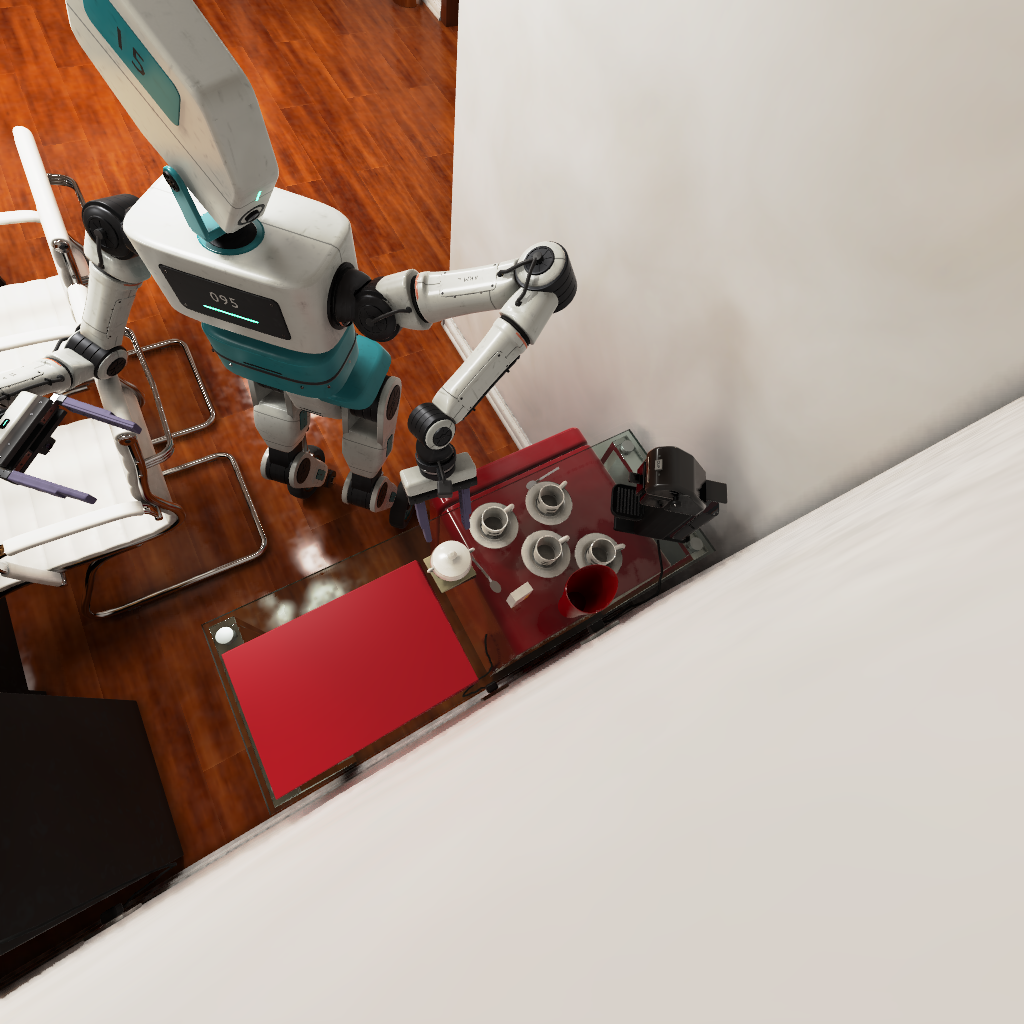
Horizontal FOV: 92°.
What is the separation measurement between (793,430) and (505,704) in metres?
0.774

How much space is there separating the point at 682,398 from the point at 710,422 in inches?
3.77

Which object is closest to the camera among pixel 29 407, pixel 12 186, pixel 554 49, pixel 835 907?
pixel 835 907

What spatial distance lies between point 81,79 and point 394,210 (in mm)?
1868

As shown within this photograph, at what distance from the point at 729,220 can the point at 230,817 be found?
2.059 metres

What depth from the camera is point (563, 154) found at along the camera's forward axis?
120.9cm

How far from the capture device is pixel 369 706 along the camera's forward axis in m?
0.997

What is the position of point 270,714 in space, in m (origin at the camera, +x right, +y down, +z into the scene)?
(-0.474, 0.397, 0.966)

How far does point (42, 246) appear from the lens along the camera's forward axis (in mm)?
2240

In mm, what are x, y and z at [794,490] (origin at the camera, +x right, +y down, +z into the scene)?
(589, -45, 1028)

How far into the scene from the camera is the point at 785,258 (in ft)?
2.771

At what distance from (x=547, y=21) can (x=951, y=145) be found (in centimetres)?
90.8

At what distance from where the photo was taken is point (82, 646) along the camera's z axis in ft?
5.431

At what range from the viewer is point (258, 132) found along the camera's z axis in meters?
0.609

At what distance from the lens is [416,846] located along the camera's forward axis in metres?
0.154

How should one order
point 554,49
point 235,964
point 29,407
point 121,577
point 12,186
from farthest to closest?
point 12,186 > point 121,577 > point 554,49 > point 29,407 > point 235,964

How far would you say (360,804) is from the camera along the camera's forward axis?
0.426m

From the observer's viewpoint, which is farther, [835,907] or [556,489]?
[556,489]

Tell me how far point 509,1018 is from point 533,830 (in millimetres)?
56

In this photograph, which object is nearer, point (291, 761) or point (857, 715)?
point (857, 715)

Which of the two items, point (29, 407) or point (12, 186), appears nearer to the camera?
point (29, 407)

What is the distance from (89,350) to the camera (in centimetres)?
101.7

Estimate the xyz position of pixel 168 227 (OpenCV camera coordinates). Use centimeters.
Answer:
(-55.1, -45.6, 79.0)
